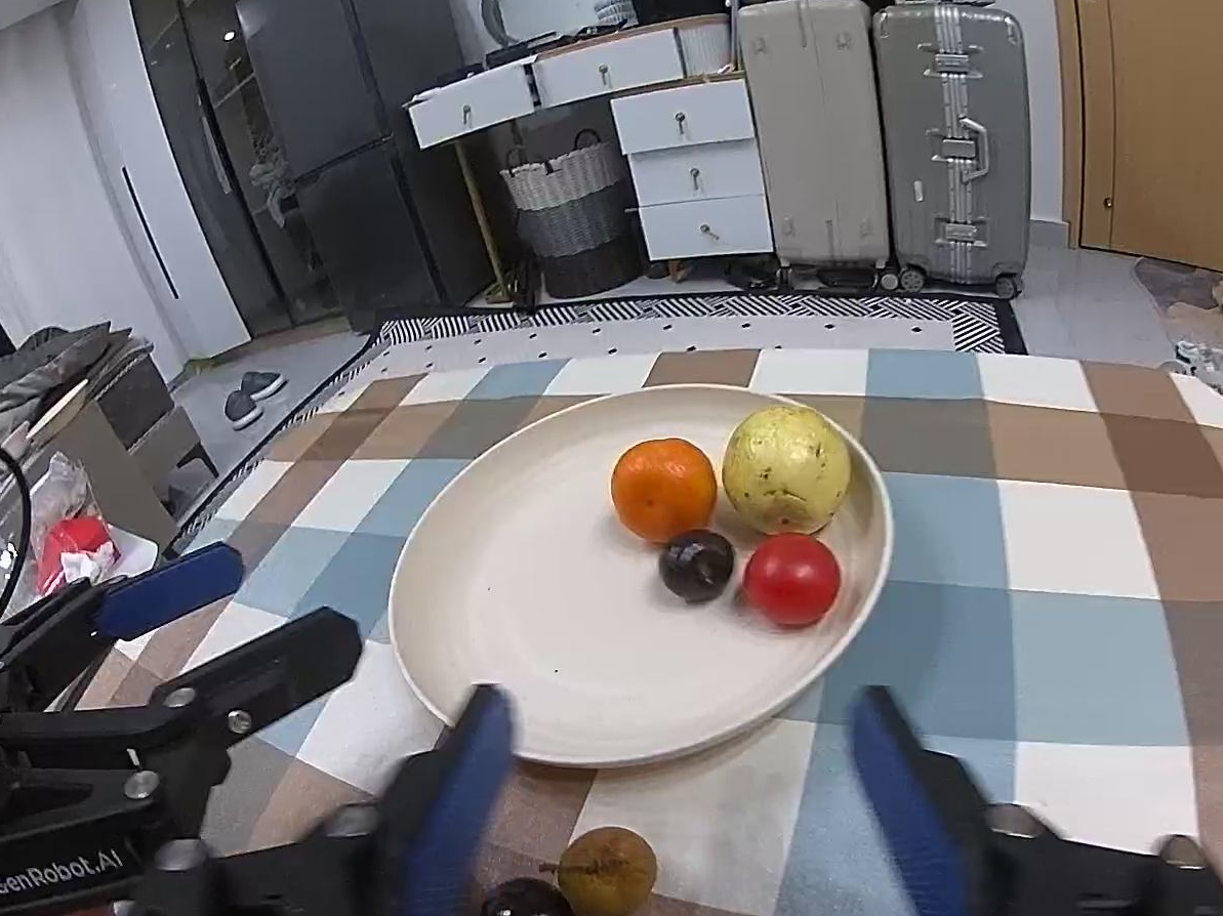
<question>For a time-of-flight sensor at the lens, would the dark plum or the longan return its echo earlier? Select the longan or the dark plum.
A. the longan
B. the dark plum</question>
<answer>A. the longan</answer>
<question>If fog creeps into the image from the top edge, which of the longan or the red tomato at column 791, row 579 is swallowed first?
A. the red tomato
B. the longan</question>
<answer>A. the red tomato</answer>
